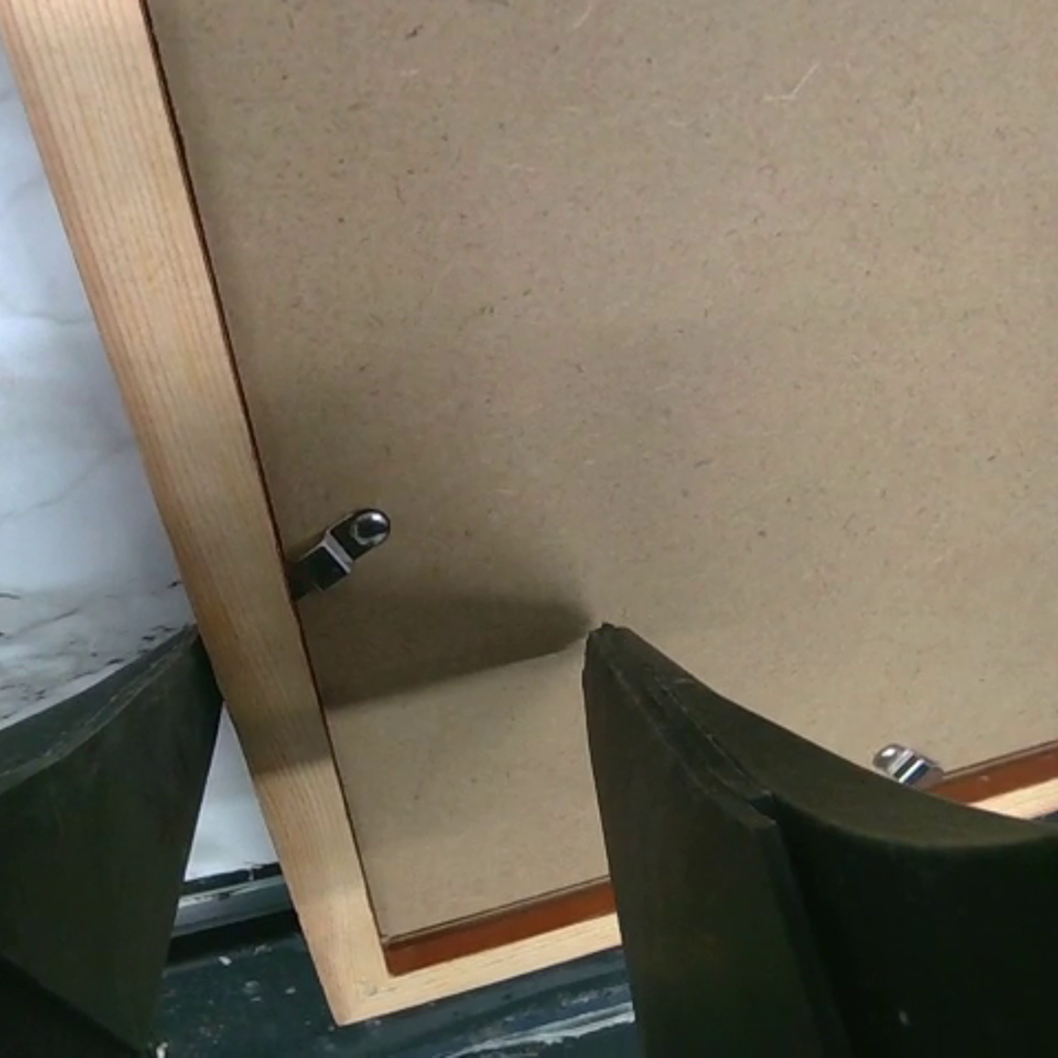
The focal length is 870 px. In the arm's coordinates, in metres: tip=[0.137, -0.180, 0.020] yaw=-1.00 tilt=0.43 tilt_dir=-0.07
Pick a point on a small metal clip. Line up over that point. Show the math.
Small metal clip: at (364, 530)
Spot straight below the gripper: (402, 629)
Offset right in the picture ≈ -0.007 m
Offset up in the picture ≈ 0.021 m
Picture right, in the arm's axes = (cos(yaw), sin(yaw)) = (cos(-1.00), sin(-1.00)) = (0.540, -0.841)
Picture up, in the arm's axes = (-sin(yaw), cos(yaw)) = (0.841, 0.540)
Move = offset right × picture right + offset up × picture up = -0.007 × (0.540, -0.841) + 0.021 × (0.841, 0.540) = (0.014, 0.017) m
Goal = tip + move = (0.137, -0.180) + (0.014, 0.017) = (0.151, -0.163) m
Distance to move = √(0.014² + 0.017²) = 0.022 m
Lined up already (within 0.02 m)? 0.022 ≥ 0.02, so no
